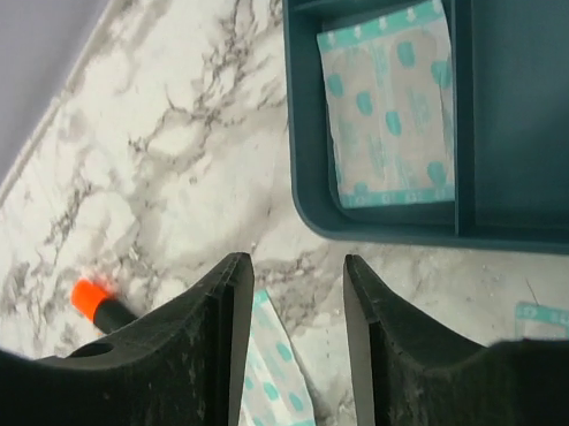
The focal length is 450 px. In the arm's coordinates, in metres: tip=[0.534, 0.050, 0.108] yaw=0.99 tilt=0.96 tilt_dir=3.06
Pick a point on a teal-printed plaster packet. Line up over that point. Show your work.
Teal-printed plaster packet: pixel (387, 74)
Spot straight below the gripper: (376, 243)
Error right in the image ≈ -0.004 m
Error up in the image ≈ 0.077 m
Image right, in the arm's axes = (cos(yaw), sin(yaw)) = (cos(0.99), sin(0.99)) = (0.549, 0.836)
Image up, in the arm's axes = (-sin(yaw), cos(yaw)) = (-0.836, 0.549)
Move = error right × image right + error up × image up = -0.004 × (0.549, 0.836) + 0.077 × (-0.836, 0.549) = (-0.067, 0.039) m
Goal = tip + move = (0.534, 0.050) + (-0.067, 0.039) = (0.467, 0.089) m
Length of the move = √((-0.067)² + 0.039²) = 0.078 m
Lined up before moving (within 0.02 m)? 0.078 ≥ 0.02, so no
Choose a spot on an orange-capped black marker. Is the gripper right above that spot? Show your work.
Orange-capped black marker: pixel (93, 301)
Spot straight below the gripper: (376, 243)
Error right in the image ≈ -0.251 m
Error up in the image ≈ -0.066 m
Image right, in the arm's axes = (cos(yaw), sin(yaw)) = (cos(0.99), sin(0.99)) = (0.549, 0.836)
Image up, in the arm's axes = (-sin(yaw), cos(yaw)) = (-0.836, 0.549)
Move = error right × image right + error up × image up = -0.251 × (0.549, 0.836) + (-0.066) × (-0.836, 0.549) = (-0.083, -0.246) m
Goal = tip + move = (0.534, 0.050) + (-0.083, -0.246) = (0.451, -0.196) m
Length of the move = √((-0.083)² + (-0.246)²) = 0.260 m
Lined up (within 0.02 m)? 0.260 ≥ 0.02, so no
